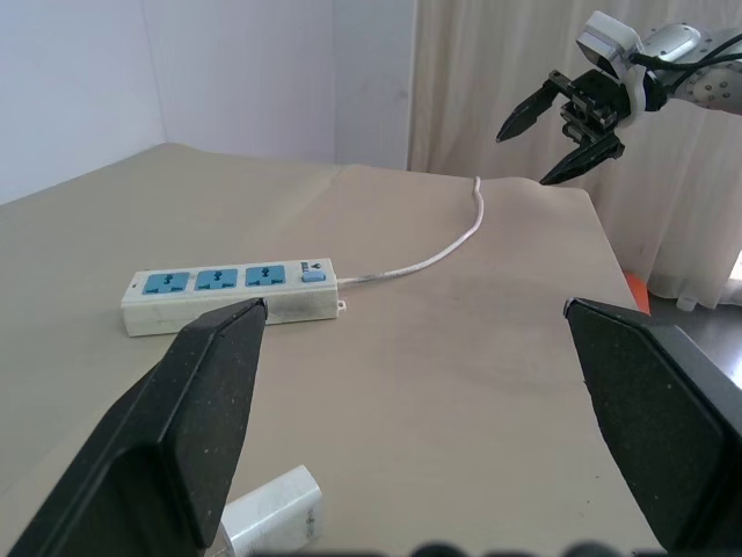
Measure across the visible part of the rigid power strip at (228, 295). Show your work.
True span ≈ 16.9 cm
Edges: (121, 305), (336, 286)
Apparent span = sqrt((336 - 121)^2 + (305 - 286)^2) = 216 px
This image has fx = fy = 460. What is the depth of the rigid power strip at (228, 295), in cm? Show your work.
Depth = focal length * true span / apparent span = 460 * 16.9 / 216 = 36.0 cm
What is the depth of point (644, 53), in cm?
41.4
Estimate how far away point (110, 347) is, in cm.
34.7
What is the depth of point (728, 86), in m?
0.416
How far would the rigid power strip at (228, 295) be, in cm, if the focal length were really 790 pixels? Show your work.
Depth = focal length * true span / apparent span = 790 * 16.9 / 216 = 61.8 cm
